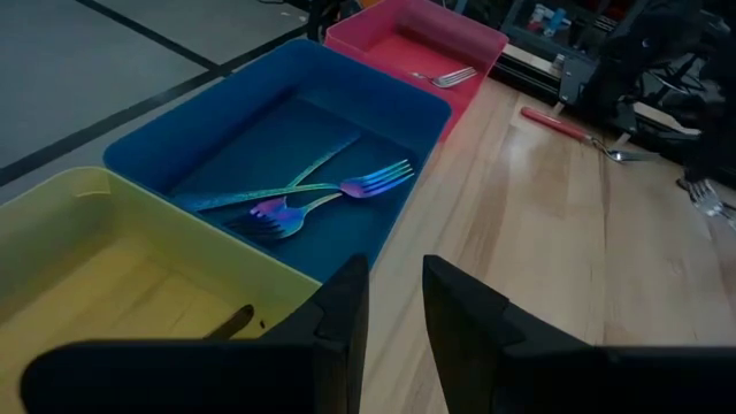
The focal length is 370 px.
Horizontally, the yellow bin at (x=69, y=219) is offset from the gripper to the left.
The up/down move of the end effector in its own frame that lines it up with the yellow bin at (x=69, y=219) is 0.03m down.
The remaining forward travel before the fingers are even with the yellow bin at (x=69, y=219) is 0.12m.
